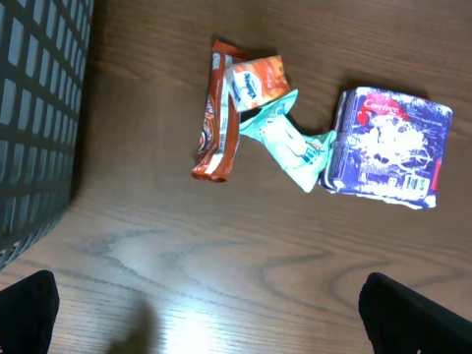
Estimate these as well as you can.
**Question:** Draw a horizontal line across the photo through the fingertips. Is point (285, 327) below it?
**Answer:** yes

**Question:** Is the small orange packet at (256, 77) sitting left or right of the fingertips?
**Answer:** right

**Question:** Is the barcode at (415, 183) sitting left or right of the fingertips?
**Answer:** right

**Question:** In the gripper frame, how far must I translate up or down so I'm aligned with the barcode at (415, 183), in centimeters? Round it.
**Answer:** down: 9cm

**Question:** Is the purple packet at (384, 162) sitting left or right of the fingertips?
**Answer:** right

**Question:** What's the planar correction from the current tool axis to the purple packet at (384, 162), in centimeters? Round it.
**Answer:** right: 20cm, then down: 7cm

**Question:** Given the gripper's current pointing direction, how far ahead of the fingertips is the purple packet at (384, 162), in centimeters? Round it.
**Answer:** 26cm

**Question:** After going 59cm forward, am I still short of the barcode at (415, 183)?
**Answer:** no

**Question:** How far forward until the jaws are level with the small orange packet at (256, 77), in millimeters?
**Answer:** 305mm

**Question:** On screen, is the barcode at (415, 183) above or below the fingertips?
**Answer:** above

